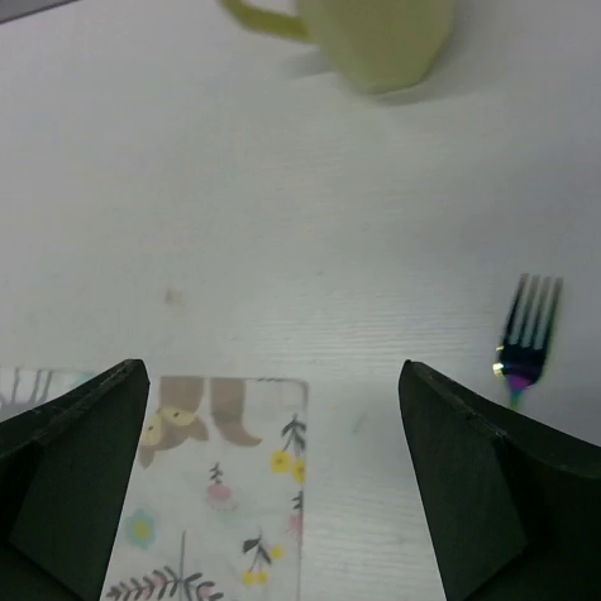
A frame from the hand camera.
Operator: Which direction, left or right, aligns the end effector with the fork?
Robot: right
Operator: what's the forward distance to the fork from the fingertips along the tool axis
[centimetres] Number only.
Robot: 7.4
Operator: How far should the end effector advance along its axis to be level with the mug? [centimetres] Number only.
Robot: 18.6
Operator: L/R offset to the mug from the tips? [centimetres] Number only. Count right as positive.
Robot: 5.7
